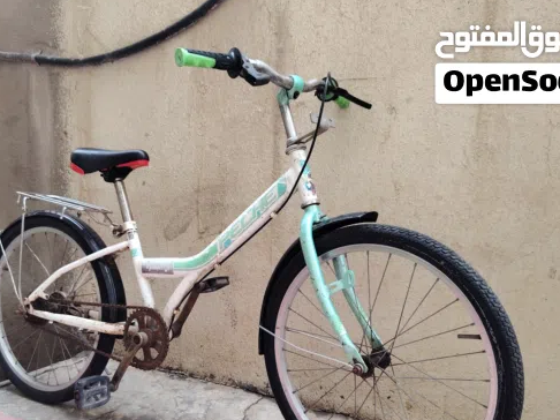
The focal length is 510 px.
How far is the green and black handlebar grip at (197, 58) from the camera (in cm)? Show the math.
Edge pixels: (174, 57), (215, 59)
Physical size ≈ 7.6 cm
Size in pixels = √((215 − 174)² + (59 − 57)²) = 41 px
Distance from the camera = focal length × physical size ÷ size in pixels = 510 × 7.6 ÷ 41 = 94.5 cm
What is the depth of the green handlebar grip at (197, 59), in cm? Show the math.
Edge pixels: (174, 57), (215, 60)
Physical size ≈ 7.7 cm
Size in pixels = √((215 − 174)² + (60 − 57)²) = 41 px
Distance from the camera = focal length × physical size ÷ size in pixels = 510 × 7.7 ÷ 41 = 95.8 cm
